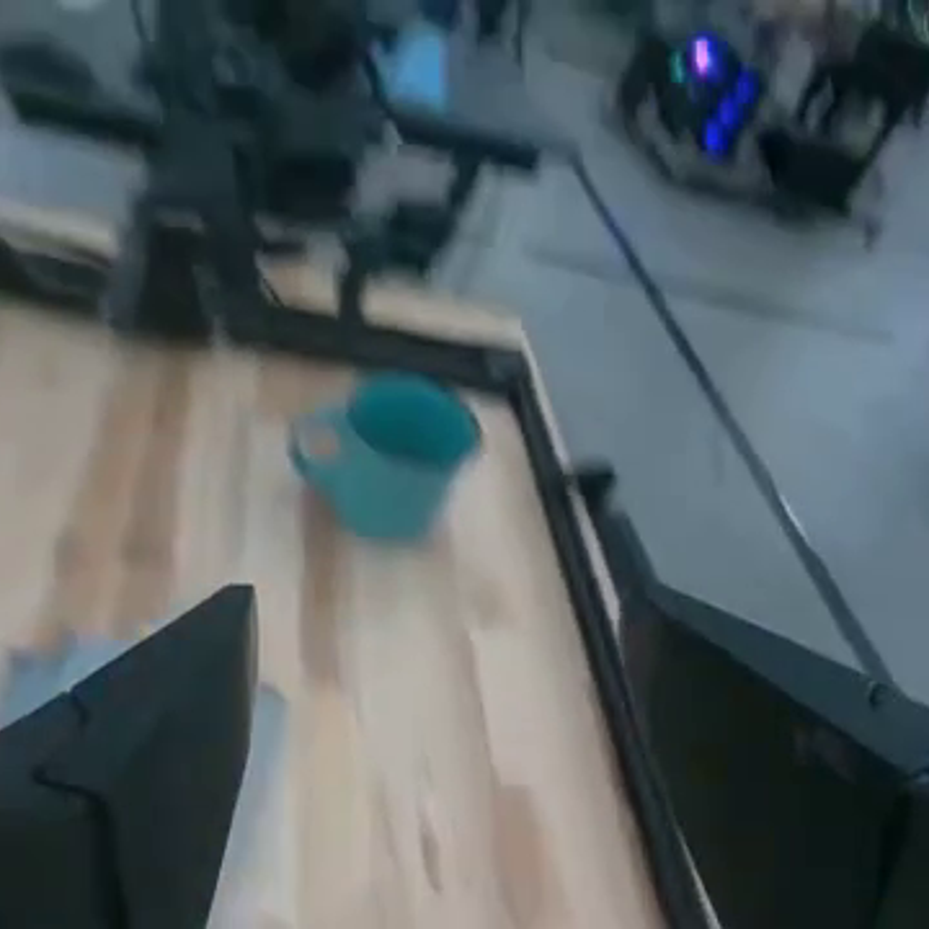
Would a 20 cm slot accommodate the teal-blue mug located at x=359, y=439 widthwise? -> yes
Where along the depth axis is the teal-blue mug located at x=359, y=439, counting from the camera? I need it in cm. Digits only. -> 62.7
